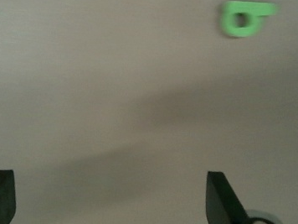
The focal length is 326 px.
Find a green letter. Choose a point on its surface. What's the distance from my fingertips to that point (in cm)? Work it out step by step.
Where the fingertips would meet: pixel (110, 189), depth ≈ 16.4 cm
Green letter: pixel (245, 18), depth ≈ 22.3 cm
Forward = object depth - fingertip depth = 22.3 - 16.4 = 5.9 cm
Right of the fingertips ≈ 8.9 cm
Down from the fingertips ≈ -9.6 cm
Total distance = sqrt(forward^2 + right^2 + down^2) = sqrt(5.9^2 + 8.9^2 + (-9.6)^2) = 14.4 cm
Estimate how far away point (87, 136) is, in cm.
24.8
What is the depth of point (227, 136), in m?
0.24
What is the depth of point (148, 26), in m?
0.23
